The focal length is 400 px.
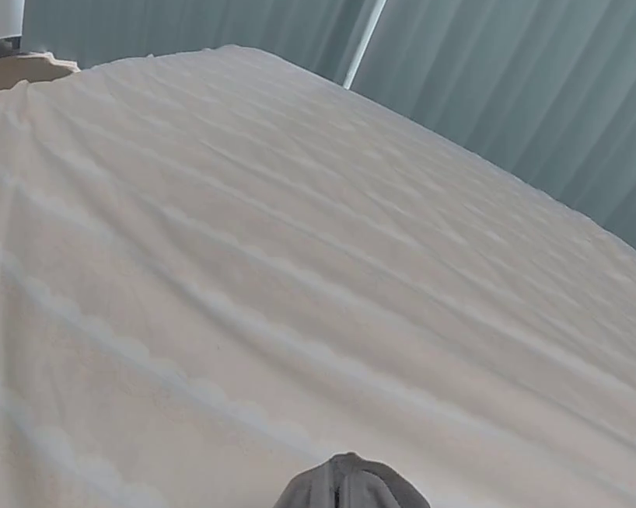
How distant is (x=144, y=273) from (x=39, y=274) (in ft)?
0.255

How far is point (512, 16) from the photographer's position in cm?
106.9

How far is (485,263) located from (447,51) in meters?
0.964

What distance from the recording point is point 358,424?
25.8 cm

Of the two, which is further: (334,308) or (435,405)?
(334,308)

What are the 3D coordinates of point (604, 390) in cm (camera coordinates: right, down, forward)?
(33.0, 15.6, 38.6)

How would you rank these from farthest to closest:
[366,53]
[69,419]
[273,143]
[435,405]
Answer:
[366,53], [273,143], [435,405], [69,419]

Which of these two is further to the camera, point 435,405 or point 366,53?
point 366,53

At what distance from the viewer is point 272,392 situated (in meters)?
0.256

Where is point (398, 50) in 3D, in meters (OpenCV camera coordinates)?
(0.259, -0.672, 1.231)

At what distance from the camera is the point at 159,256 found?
1.038ft

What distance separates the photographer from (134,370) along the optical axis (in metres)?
0.233

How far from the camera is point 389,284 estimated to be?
397 mm

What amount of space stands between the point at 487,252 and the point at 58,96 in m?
0.631

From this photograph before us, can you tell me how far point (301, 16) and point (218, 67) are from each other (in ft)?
2.084

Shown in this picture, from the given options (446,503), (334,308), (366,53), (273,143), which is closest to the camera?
(446,503)

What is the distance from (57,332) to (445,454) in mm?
276

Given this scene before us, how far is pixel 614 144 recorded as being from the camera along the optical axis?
115.3 centimetres

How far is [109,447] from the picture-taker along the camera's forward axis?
19.0 centimetres

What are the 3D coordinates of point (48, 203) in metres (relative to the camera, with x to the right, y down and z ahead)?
(-0.235, -0.045, 0.314)

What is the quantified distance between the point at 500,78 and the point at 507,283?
978 millimetres

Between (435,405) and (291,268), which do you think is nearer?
(435,405)

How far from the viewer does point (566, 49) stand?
41.86 inches
